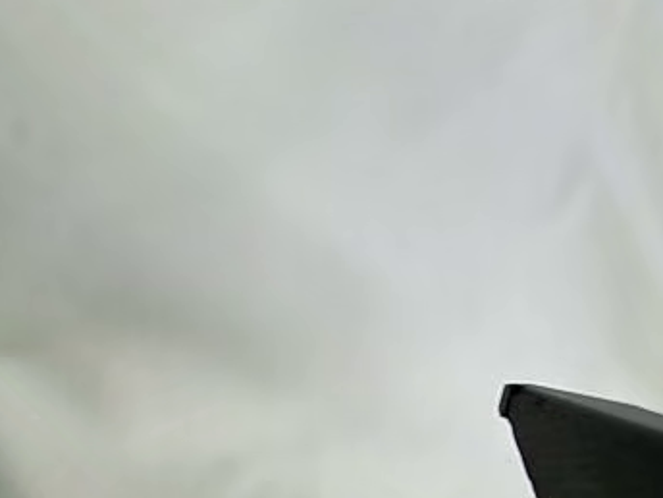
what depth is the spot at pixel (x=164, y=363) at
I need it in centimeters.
10.2 centimeters.
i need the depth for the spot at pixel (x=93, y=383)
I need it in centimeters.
9.4 centimeters.
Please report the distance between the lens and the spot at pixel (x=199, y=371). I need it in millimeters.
105 millimeters.
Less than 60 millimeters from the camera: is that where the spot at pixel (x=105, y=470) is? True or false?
False.
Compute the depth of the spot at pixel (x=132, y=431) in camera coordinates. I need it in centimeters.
9.6 centimeters.
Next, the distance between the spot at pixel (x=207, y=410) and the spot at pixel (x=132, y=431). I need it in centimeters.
1.5 centimeters.
